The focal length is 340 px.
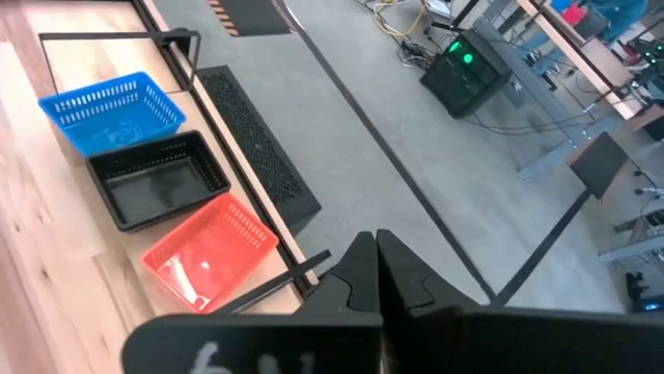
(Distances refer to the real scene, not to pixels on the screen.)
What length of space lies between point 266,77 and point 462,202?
1.511m

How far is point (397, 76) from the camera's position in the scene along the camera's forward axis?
269.6 centimetres

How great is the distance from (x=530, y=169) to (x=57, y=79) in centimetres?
297.2

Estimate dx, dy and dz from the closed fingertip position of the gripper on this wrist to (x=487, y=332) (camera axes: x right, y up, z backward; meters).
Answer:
(0.007, 0.002, 0.070)

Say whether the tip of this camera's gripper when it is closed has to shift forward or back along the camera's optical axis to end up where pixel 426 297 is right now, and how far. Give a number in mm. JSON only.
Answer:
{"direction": "back", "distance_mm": 45}

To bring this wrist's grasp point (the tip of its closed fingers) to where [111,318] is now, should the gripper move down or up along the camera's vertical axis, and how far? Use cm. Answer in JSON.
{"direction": "down", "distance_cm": 15.7}

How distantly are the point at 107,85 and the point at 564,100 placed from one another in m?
2.940

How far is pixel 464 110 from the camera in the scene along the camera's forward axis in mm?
2685

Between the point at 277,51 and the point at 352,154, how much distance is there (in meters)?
0.864

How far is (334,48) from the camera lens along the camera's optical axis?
2.513 metres

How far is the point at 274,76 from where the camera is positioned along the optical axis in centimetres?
207.6

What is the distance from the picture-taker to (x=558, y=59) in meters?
2.476

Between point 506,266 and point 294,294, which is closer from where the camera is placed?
point 294,294

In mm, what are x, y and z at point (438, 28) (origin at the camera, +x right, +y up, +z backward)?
(1003, 1597, -3319)

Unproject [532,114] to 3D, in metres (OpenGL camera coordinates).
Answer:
(1.672, 0.638, -2.855)

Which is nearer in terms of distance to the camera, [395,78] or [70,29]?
[70,29]

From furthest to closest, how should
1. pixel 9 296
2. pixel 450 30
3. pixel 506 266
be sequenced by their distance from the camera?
pixel 450 30, pixel 506 266, pixel 9 296

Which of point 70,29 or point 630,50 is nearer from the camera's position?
point 70,29

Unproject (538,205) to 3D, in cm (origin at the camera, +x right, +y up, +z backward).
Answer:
(161.3, -12.7, -266.9)

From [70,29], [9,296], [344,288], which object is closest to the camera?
[344,288]

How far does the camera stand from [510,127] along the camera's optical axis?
2981 mm

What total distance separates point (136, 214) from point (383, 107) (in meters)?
2.122

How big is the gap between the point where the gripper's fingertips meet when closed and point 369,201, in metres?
1.813

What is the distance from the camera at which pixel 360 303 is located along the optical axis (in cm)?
6.2

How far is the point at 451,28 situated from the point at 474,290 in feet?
8.397

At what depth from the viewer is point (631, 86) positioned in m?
2.239

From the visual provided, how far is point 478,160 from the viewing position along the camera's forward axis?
2.612 meters
